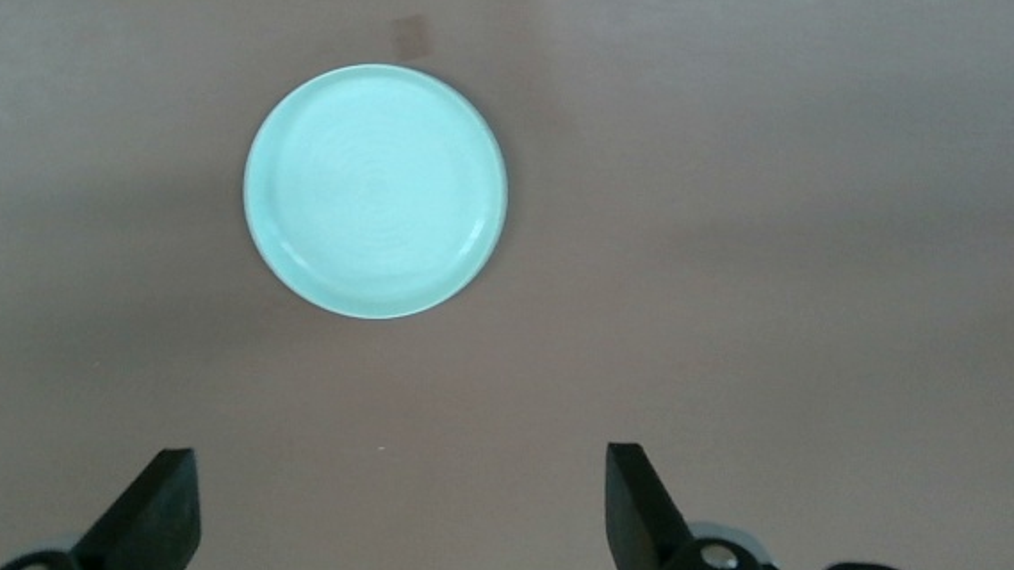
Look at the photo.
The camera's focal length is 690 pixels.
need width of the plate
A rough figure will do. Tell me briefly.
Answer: Around 19 cm across.
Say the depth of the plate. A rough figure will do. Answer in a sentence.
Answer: It's roughly 51 cm from the lens.
